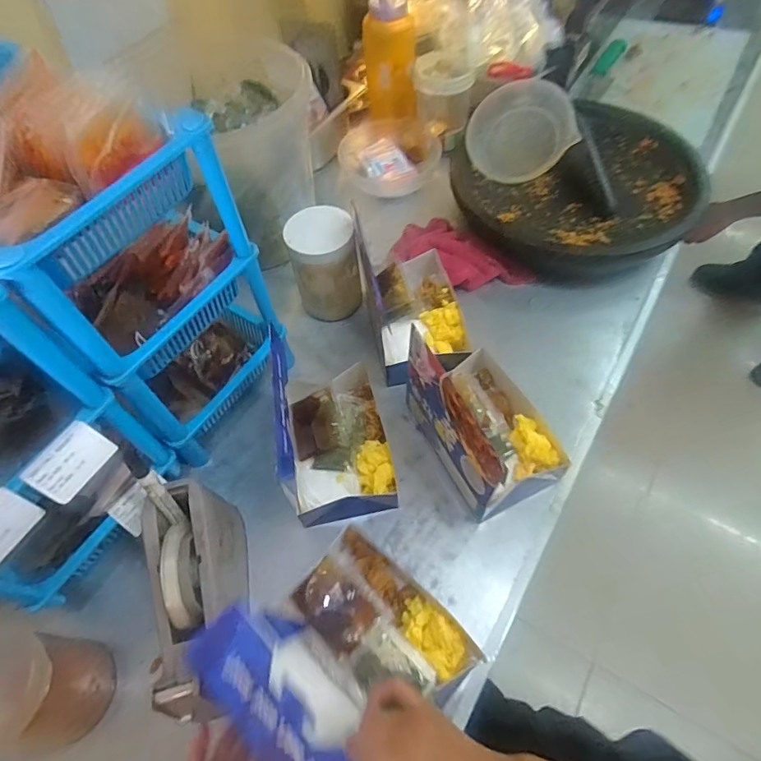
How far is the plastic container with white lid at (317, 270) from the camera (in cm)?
64.0
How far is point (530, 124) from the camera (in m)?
0.734
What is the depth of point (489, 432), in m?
0.470
